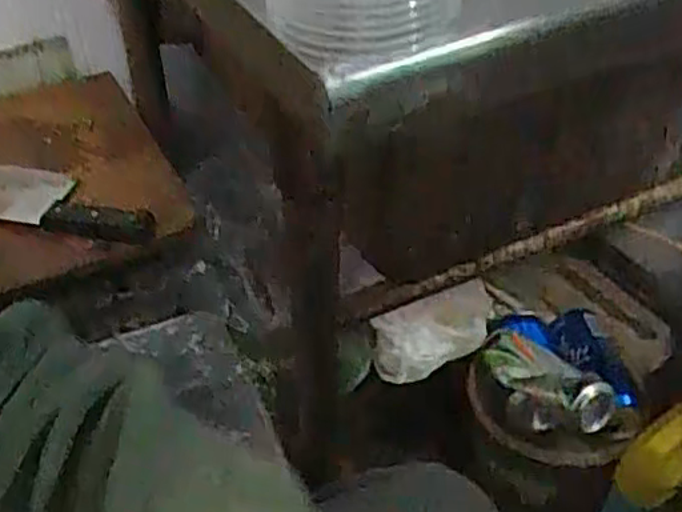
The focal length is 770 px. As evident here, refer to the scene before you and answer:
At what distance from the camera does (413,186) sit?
2.351ft

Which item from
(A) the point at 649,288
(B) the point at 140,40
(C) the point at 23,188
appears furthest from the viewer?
(A) the point at 649,288

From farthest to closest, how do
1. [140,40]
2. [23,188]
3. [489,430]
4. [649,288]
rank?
[649,288] > [489,430] > [140,40] > [23,188]

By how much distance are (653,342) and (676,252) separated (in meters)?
0.15

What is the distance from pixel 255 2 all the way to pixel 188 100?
478 mm

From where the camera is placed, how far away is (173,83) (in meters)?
0.84

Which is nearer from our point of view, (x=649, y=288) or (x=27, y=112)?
(x=27, y=112)

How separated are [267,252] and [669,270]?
1.711ft

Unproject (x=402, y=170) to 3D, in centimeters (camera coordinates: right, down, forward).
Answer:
(5.4, -7.5, 67.8)

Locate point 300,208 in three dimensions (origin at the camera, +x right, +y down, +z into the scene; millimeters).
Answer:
(-45, -52, 852)

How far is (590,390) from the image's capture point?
2.821ft

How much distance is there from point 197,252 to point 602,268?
534mm

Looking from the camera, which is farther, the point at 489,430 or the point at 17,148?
the point at 489,430

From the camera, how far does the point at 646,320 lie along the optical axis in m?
1.06

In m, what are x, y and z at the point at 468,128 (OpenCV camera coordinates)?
(0.088, -0.088, 0.541)

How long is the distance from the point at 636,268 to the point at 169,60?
2.114 feet

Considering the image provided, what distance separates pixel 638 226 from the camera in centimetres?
97.0

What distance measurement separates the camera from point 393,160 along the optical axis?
0.64 m

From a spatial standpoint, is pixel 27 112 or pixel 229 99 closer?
pixel 229 99

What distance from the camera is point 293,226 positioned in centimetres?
86.0

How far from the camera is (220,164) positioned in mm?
878

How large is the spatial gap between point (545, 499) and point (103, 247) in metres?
0.60

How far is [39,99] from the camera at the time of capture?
2.810 feet
